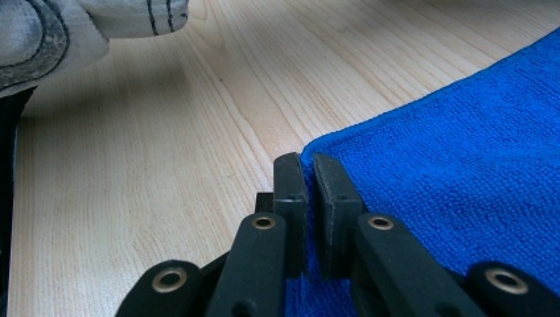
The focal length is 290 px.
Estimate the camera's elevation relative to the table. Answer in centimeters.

11.3 centimetres

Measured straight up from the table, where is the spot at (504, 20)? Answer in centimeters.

0.0 centimetres

